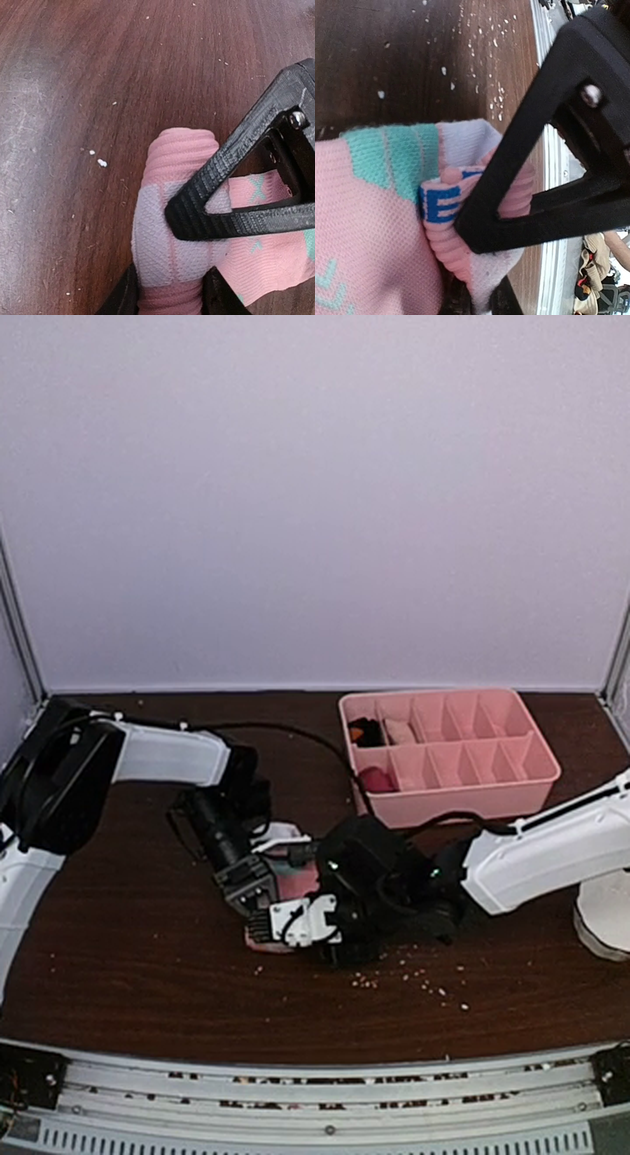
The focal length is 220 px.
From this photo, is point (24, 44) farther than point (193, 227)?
Yes

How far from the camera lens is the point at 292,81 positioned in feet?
0.21

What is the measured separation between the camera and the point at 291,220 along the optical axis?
0.06 metres

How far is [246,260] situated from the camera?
0.10 metres

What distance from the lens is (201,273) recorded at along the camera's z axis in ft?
0.25

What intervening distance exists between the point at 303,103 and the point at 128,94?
0.283 feet

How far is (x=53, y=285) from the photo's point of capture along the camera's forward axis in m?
0.09

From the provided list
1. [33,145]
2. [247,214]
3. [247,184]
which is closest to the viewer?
[247,214]

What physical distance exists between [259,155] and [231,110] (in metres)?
0.04

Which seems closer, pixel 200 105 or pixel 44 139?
pixel 44 139

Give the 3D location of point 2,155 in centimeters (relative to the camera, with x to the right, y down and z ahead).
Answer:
(-7.5, -0.1, 9.0)

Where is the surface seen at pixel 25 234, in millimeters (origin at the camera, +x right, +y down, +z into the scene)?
(-63, 36, 88)

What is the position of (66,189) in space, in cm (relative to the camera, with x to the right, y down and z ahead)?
(-4.3, 1.5, 9.9)

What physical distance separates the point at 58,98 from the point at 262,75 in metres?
0.15

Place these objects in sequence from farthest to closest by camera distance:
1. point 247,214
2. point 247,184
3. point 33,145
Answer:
point 247,184 > point 33,145 > point 247,214

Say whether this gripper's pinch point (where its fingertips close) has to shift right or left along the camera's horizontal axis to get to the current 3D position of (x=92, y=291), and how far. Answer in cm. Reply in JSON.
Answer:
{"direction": "left", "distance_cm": 3.9}

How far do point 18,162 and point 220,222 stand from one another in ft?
0.30

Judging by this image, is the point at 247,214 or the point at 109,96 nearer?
the point at 247,214

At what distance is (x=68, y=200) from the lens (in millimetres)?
98

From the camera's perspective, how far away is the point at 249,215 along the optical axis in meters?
0.07

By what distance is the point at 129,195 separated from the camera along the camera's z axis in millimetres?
108

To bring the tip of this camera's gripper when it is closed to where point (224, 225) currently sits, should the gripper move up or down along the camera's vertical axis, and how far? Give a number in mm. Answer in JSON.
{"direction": "up", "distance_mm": 30}

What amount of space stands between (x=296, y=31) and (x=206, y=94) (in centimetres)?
19.0

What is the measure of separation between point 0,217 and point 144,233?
7.0cm

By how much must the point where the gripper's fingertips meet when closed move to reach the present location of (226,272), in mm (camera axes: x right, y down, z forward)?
(29, 5, 8)

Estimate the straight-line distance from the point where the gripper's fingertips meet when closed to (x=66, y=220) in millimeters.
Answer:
55

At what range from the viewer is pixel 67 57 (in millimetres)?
109
